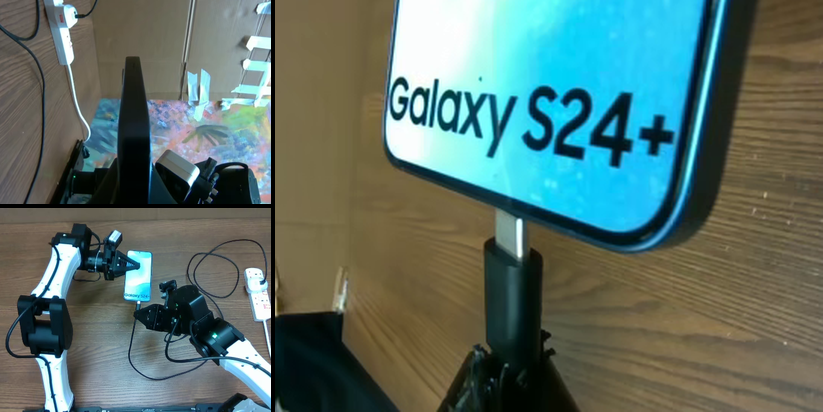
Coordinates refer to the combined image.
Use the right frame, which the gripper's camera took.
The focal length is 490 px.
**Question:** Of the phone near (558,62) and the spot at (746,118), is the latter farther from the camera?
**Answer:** yes

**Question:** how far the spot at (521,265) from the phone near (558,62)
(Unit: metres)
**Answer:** 0.035 m

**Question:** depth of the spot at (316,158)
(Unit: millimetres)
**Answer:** 790 mm

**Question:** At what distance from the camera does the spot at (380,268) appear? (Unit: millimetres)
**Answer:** 727 mm

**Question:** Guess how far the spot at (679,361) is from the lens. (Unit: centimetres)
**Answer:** 32.2 cm

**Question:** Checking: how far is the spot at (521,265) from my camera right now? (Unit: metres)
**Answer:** 0.085 m

